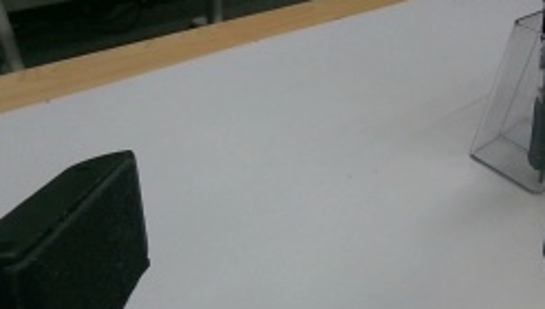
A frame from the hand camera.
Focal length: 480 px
Q: Now find how far point 118,111 is from point 411,100. (in inches)
A: 9.6
Q: Can you tell me which is farther away, point 7,265 or point 398,118?
A: point 398,118
Q: How far is point 193,276 located from point 398,118? (in inches)
A: 8.6
Q: Which would the camera see as farther away: point 193,276 or point 118,111?
A: point 118,111
